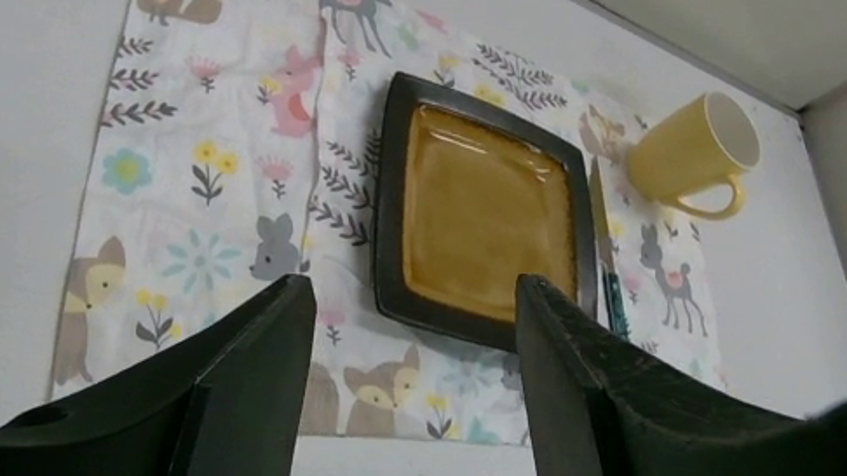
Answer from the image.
Real dimensions only: which is smaller, the square brown plate at (x=485, y=197) or the yellow mug?
Options: the square brown plate | the yellow mug
the yellow mug
In which horizontal direction must the cloth at (x=236, y=157) be translated to be centred in the frame?
Options: right | left
right
For a robot that picked up the square brown plate at (x=485, y=197), which way would it carry it to reach the yellow mug, left or right in the frame?
Options: left | right
right
